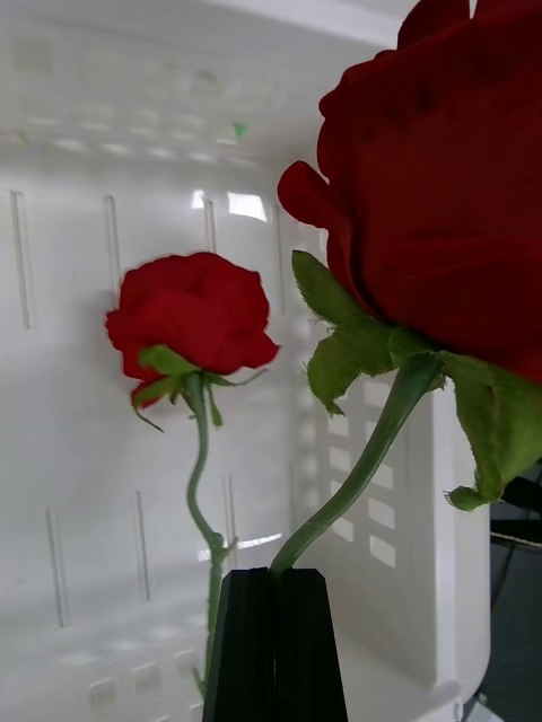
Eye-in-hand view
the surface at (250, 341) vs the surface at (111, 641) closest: the surface at (250, 341)
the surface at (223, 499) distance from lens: 0.301 m
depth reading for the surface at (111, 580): 0.272 m
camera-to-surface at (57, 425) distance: 0.253 m
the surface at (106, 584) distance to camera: 0.271 m
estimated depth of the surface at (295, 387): 0.314 m
